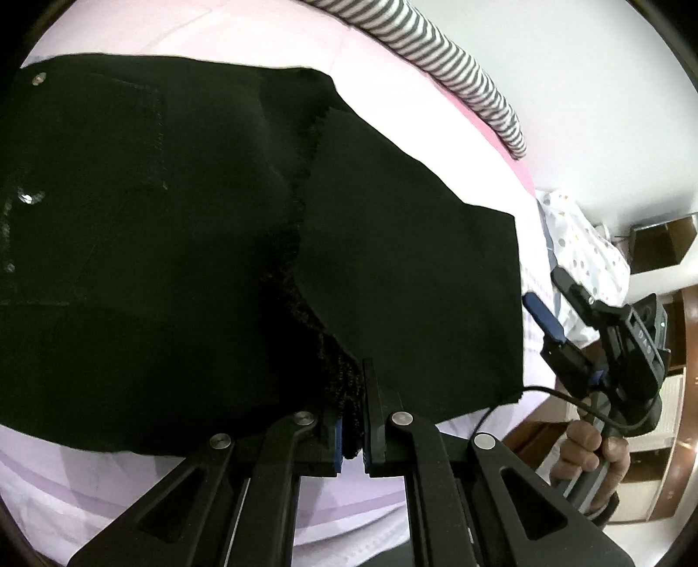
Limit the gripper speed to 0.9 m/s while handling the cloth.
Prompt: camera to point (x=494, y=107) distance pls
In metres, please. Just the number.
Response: 0.378

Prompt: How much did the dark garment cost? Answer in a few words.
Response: Can't tell from the photo.

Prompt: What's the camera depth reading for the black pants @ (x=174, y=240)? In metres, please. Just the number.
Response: 0.098

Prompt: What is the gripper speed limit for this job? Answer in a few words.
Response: 0.9 m/s

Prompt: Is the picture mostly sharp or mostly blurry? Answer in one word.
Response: Sharp

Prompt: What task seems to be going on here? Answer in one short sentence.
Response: Someone seems to be using hand-held grippers to fold a dark garment on a bed.

